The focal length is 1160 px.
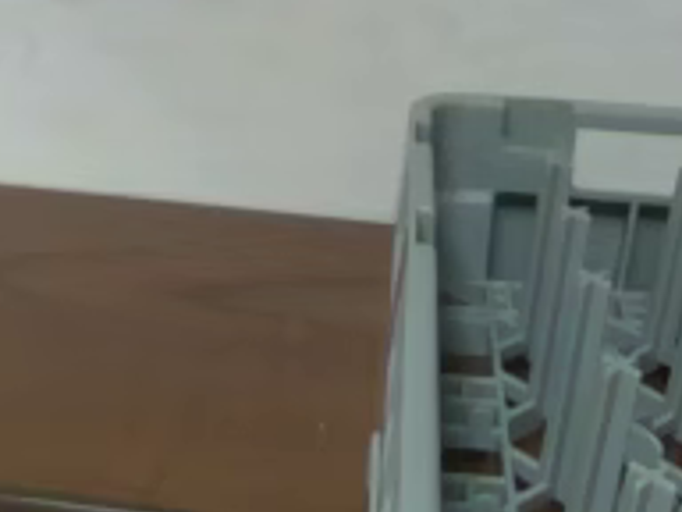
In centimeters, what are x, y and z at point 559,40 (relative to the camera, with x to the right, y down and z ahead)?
(10.4, -10.1, 56.6)

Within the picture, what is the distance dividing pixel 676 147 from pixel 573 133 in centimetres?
5.3

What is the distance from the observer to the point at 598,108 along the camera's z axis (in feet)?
1.610

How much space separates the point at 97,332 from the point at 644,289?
23.8 cm

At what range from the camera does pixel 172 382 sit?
1.521 ft

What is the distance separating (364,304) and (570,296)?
152mm

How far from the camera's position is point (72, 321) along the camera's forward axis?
1.648 ft

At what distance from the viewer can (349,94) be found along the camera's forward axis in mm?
591

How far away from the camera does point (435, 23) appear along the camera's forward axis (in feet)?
1.876

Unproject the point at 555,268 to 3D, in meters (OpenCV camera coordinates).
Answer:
(0.086, 0.006, 0.469)

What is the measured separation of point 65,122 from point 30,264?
10.1 centimetres

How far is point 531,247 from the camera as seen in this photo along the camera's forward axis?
503 mm

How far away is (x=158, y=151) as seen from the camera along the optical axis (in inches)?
24.31

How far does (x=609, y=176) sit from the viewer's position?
512 millimetres

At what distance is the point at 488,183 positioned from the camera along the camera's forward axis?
496 millimetres

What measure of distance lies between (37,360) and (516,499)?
210 millimetres

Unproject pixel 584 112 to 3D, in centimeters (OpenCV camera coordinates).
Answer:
(10.1, -5.9, 48.9)
